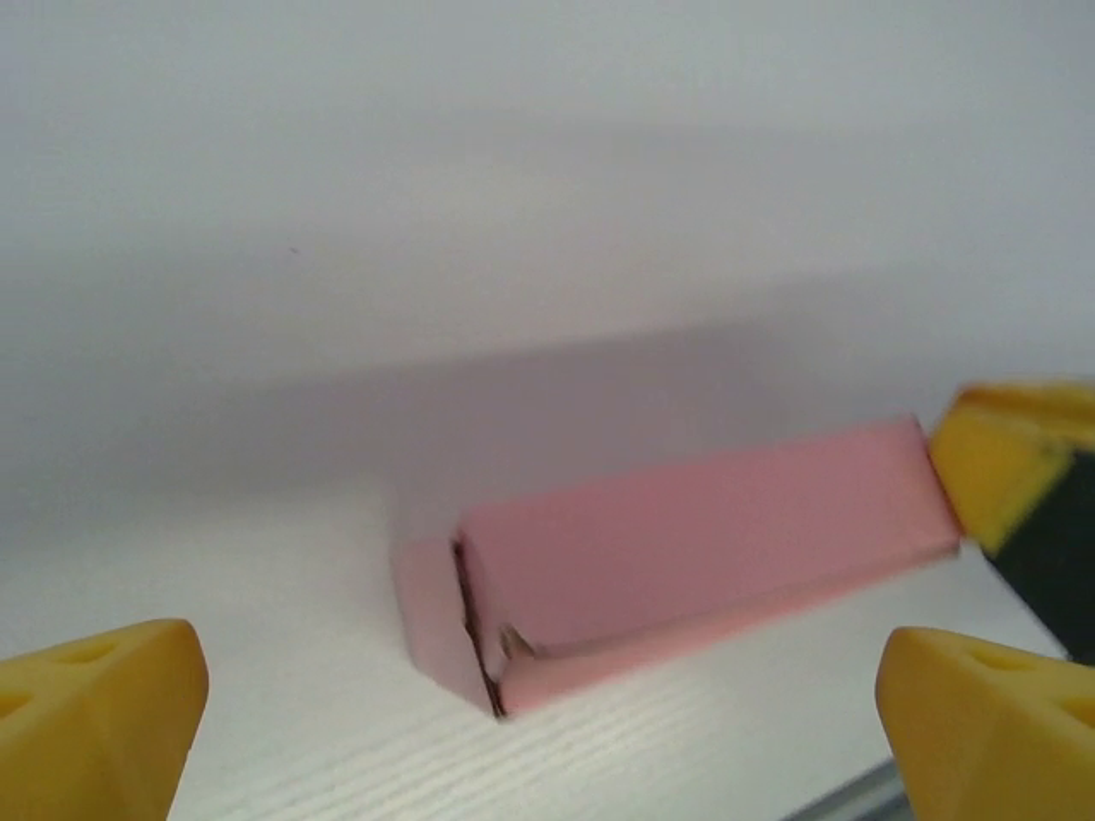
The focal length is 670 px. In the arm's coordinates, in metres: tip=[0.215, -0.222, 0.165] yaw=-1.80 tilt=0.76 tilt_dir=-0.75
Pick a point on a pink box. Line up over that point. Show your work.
Pink box: at (556, 590)
Going straight down, the gripper lands at: (362, 585)
Offset right in the picture ≈ 0.025 m
Offset up in the picture ≈ 0.005 m
Picture right, in the arm's axes = (cos(yaw), sin(yaw)) = (cos(-1.80), sin(-1.80)) = (-0.227, -0.974)
Picture up, in the arm's axes = (-sin(yaw), cos(yaw)) = (0.974, -0.227)
Move = offset right × picture right + offset up × picture up = 0.025 × (-0.227, -0.974) + 0.005 × (0.974, -0.227) = (-0.001, -0.025) m
Target = tip + move = (0.215, -0.222) + (-0.001, -0.025) = (0.214, -0.247) m
Length of the move = √((-0.001)² + (-0.025)²) = 0.025 m
Lined up to begin with (within 0.02 m)? 0.025 ≥ 0.02, so no
